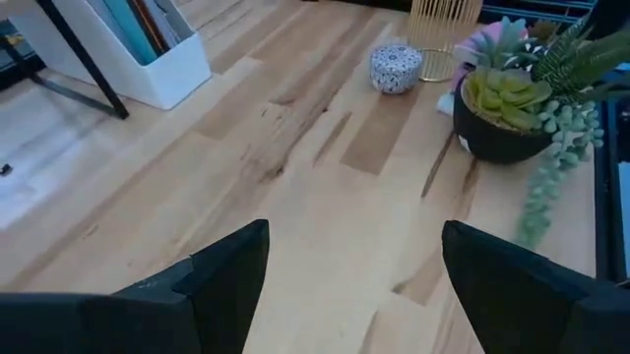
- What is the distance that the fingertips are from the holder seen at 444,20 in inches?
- 16.9 inches
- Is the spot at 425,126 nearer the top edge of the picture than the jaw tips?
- yes
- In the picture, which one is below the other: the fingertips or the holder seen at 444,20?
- the fingertips
